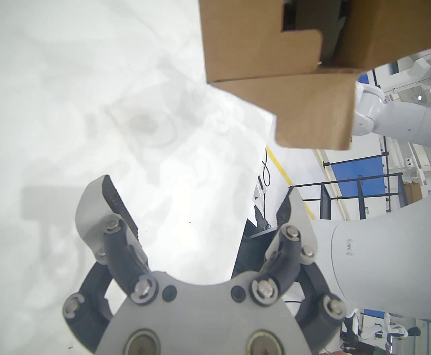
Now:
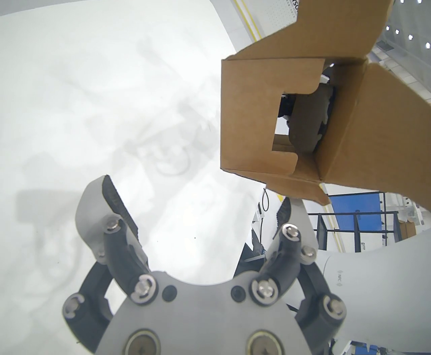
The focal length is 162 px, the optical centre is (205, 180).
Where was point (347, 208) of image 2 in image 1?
[350, 174]
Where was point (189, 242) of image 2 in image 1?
[183, 227]
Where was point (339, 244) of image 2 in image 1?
[343, 211]
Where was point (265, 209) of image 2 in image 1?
[267, 184]
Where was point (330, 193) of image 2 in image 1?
[331, 161]
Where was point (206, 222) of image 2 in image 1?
[200, 204]
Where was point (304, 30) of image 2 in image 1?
out of view
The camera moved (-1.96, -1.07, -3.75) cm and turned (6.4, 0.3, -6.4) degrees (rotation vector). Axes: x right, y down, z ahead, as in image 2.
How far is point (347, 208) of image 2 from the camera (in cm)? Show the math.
Same point in image 1: (350, 174)
Lens distortion: too large to triangulate
Estimated depth ~ 300.0 cm
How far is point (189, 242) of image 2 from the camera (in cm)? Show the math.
Same point in image 1: (183, 227)
Lens distortion: small
With the camera's turn undone = (183, 227) rotated by (-6.4, -0.3, 6.4) degrees = (175, 244)
Shift in x = 175 - 189 = -14 px
Pixels from centre = 175 - 205 = -30 px
Depth = (focal length * move right - pixels from centre * move ahead) / shift = (162 * (-1.96) - (-30) * (-3.75)) / (-14) = (-317.52 - 112.5) / (-14) = -430.02 / (-14) = 30.7 cm
